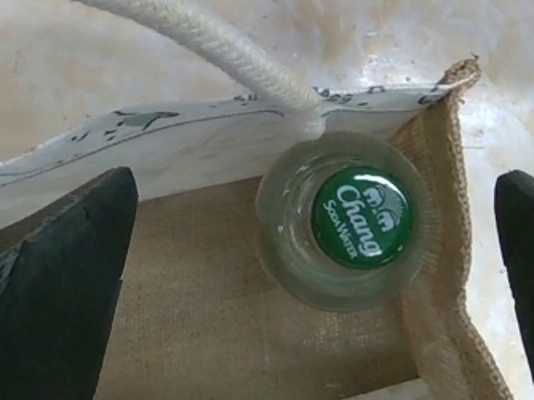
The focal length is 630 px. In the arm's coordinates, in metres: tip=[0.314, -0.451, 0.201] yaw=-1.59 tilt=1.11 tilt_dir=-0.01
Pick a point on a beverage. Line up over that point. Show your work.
Beverage: at (344, 204)
Going straight down, the gripper lands at: (317, 193)
Error right in the picture ≈ 0.007 m
Error up in the picture ≈ -0.002 m
Picture right, in the arm's axes = (cos(yaw), sin(yaw)) = (cos(-1.59), sin(-1.59)) = (-0.019, -1.000)
Picture up, in the arm's axes = (-sin(yaw), cos(yaw)) = (1.000, -0.019)
Move = error right × picture right + error up × picture up = 0.007 × (-0.019, -1.000) + (-0.002) × (1.000, -0.019) = (-0.002, -0.007) m
New position = tip + move = (0.314, -0.451) + (-0.002, -0.007) = (0.312, -0.458) m
Distance to move = √((-0.002)² + (-0.007)²) = 0.007 m
Lined up already (within 0.02 m)? 0.007 < 0.02, so yes
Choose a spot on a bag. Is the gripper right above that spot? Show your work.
Bag: at (213, 348)
Going straight down, the gripper lands at: (317, 193)
Error right in the picture ≈ -0.056 m
Error up in the picture ≈ -0.059 m
Picture right, in the arm's axes = (cos(yaw), sin(yaw)) = (cos(-1.59), sin(-1.59)) = (-0.019, -1.000)
Picture up, in the arm's axes = (-sin(yaw), cos(yaw)) = (1.000, -0.019)
Move = error right × picture right + error up × picture up = -0.056 × (-0.019, -1.000) + (-0.059) × (1.000, -0.019) = (-0.058, 0.057) m
New position = tip + move = (0.314, -0.451) + (-0.058, 0.057) = (0.256, -0.394) m
Distance to move = √((-0.058)² + 0.057²) = 0.081 m
Lined up (within 0.02 m)? 0.081 ≥ 0.02, so no
